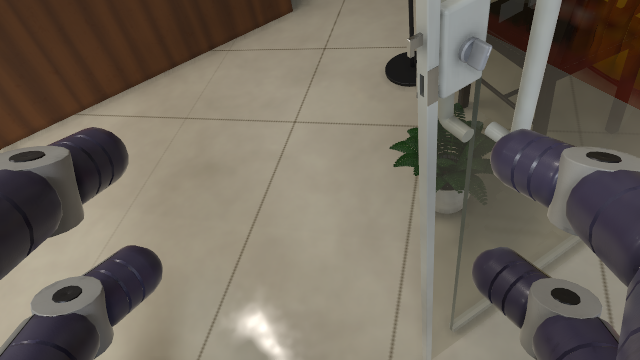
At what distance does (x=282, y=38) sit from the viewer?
266.5 centimetres

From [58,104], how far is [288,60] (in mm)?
1326

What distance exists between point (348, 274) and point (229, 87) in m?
1.372

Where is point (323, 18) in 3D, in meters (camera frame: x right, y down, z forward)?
(0.022, -1.015, 2.730)

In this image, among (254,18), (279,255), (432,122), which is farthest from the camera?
(254,18)

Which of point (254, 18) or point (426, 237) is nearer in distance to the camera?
point (426, 237)

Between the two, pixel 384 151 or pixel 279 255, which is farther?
pixel 384 151

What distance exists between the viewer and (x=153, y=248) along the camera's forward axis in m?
1.784

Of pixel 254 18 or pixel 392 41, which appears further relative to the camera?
pixel 254 18

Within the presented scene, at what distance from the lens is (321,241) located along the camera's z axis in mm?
1656

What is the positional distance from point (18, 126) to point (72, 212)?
9.150 feet

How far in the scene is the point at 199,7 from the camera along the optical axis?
2536 millimetres

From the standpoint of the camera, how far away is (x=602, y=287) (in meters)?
1.355

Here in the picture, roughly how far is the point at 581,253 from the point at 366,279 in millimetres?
716

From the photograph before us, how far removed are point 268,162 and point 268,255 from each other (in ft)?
1.622

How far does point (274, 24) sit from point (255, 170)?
126.5 cm

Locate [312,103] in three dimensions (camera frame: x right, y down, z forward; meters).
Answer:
(-0.038, -0.388, 2.204)

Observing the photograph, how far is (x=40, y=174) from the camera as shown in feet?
0.465

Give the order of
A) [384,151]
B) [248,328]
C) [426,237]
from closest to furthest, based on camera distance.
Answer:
1. [426,237]
2. [248,328]
3. [384,151]

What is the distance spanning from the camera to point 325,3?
112.21 inches

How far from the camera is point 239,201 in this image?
6.118ft

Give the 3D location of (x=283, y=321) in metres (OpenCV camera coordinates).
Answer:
(-0.124, 0.481, 1.475)

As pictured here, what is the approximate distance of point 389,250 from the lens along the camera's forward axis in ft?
5.175
